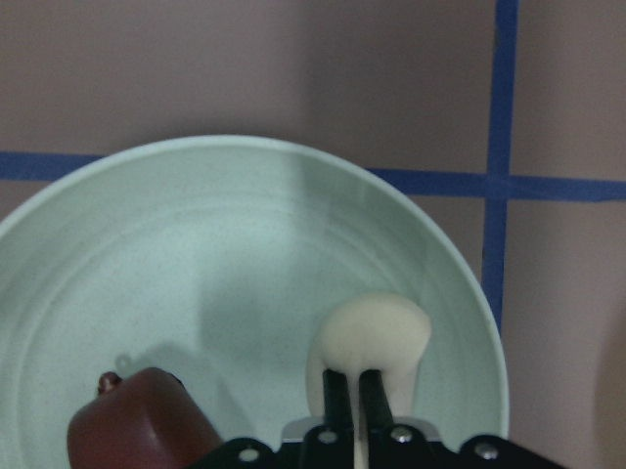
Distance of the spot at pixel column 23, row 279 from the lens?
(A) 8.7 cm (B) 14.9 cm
(B)
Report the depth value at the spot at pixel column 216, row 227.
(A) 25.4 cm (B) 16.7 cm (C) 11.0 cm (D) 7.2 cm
(B)
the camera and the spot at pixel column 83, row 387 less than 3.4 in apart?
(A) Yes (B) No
(B)
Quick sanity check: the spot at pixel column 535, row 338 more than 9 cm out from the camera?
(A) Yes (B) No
(A)
